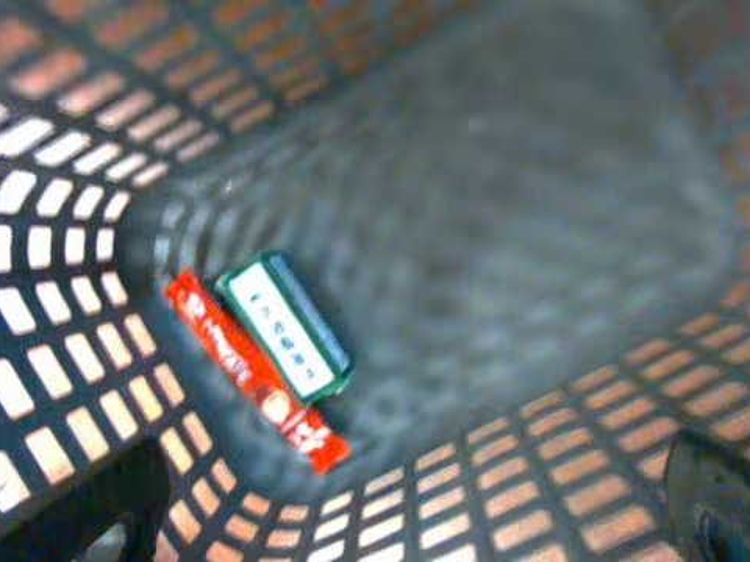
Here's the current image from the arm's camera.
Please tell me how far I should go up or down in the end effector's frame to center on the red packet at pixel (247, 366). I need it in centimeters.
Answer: down by 11.8 cm
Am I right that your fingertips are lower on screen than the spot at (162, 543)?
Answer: no
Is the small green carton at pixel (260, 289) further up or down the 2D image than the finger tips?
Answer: up
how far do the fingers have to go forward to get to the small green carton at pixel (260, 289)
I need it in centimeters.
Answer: around 19.9 cm
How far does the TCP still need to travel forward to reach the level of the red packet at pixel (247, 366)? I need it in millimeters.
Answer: around 196 mm
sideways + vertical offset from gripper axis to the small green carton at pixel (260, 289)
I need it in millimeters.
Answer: left by 95 mm, down by 65 mm
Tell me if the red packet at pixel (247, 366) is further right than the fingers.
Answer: no
